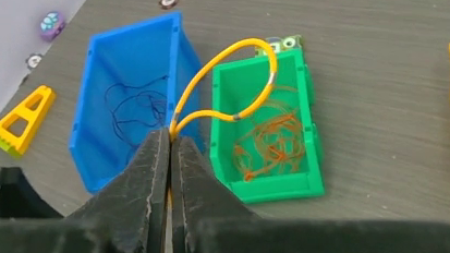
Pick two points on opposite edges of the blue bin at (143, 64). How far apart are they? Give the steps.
Physical size ≈ 25.5 cm
Edges: (79, 171), (167, 14)
Size in the image = √((167 - 79)² + (171 - 14)²) = 180 px
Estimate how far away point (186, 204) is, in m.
0.088
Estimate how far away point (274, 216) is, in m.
0.572
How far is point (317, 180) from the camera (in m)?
0.526
